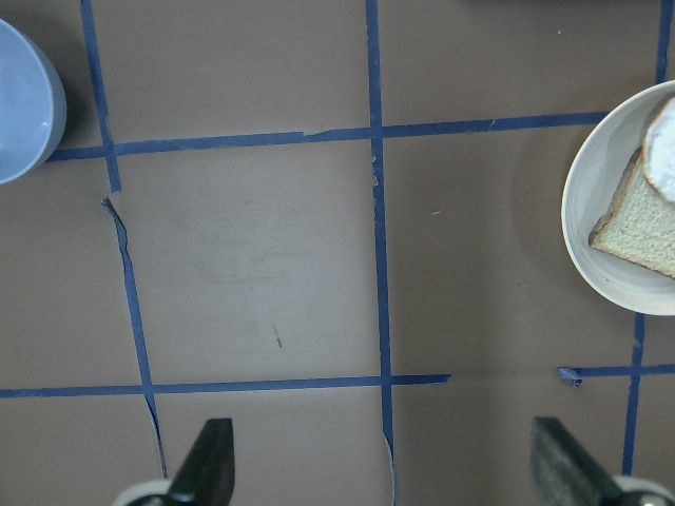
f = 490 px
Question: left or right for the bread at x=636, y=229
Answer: Right.

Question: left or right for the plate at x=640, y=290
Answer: Right.

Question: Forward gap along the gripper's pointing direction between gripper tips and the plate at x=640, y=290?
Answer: 28 cm.

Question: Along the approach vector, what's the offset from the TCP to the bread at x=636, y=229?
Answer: 27 cm.

